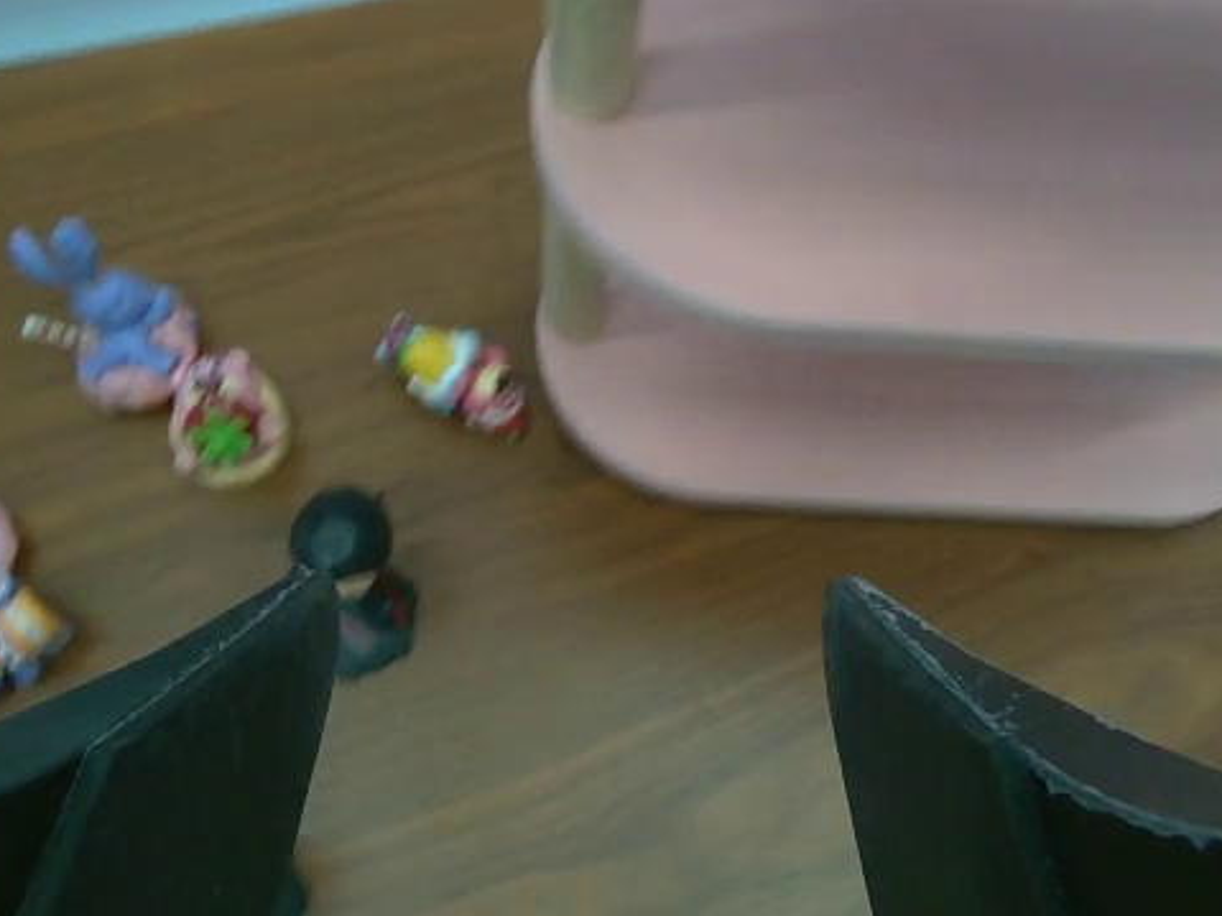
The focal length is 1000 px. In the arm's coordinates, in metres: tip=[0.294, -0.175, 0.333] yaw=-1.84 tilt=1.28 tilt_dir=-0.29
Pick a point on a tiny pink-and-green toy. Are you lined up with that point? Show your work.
Tiny pink-and-green toy: pixel (228, 412)
Spot straight below the gripper: (557, 799)
Offset right in the picture ~ -0.149 m
Offset up in the picture ~ 0.153 m
Picture right, in the arm's axes = (cos(yaw), sin(yaw)) = (cos(-1.84), sin(-1.84)) = (-0.266, -0.964)
Picture up, in the arm's axes = (-sin(yaw), cos(yaw)) = (0.964, -0.266)
Move = offset right * picture right + offset up * picture up = -0.149 * (-0.266, -0.964) + 0.153 * (0.964, -0.266) = (0.187, 0.103) m
New position = tip + move = (0.294, -0.175) + (0.187, 0.103) = (0.481, -0.072) m
Length of the move = sqrt(0.187**2 + 0.103**2) = 0.213 m
Lined up (within 0.02 m)? 0.213 >= 0.02, so no
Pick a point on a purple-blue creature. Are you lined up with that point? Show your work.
Purple-blue creature: pixel (95, 299)
Spot straight below the gripper: (557, 799)
Offset right in the picture ~ -0.218 m
Offset up in the picture ~ 0.208 m
Picture right, in the arm's axes = (cos(yaw), sin(yaw)) = (cos(-1.84), sin(-1.84)) = (-0.266, -0.964)
Picture up, in the arm's axes = (-sin(yaw), cos(yaw)) = (0.964, -0.266)
Move = offset right * picture right + offset up * picture up = -0.218 * (-0.266, -0.964) + 0.208 * (0.964, -0.266) = (0.259, 0.155) m
New position = tip + move = (0.294, -0.175) + (0.259, 0.155) = (0.553, -0.020) m
Length of the move = sqrt(0.259**2 + 0.155**2) = 0.302 m
Lined up (within 0.02 m)? 0.302 >= 0.02, so no
